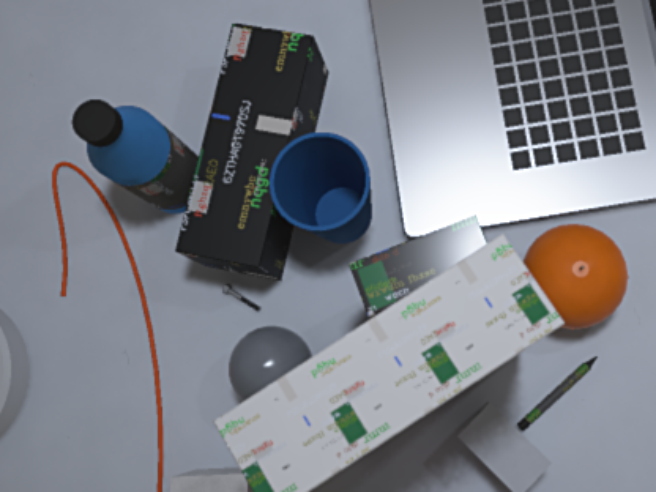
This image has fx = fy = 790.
the bottle at (137,153) or the point at (41,38) in front ... the bottle at (137,153)
the point at (26,354) or the ball at (265,358) in front ... the ball at (265,358)
the point at (335,453) or the point at (103,144) in front ... the point at (335,453)
3D dist the point at (41,38) to the bottle at (137,153) ... 9.8 in
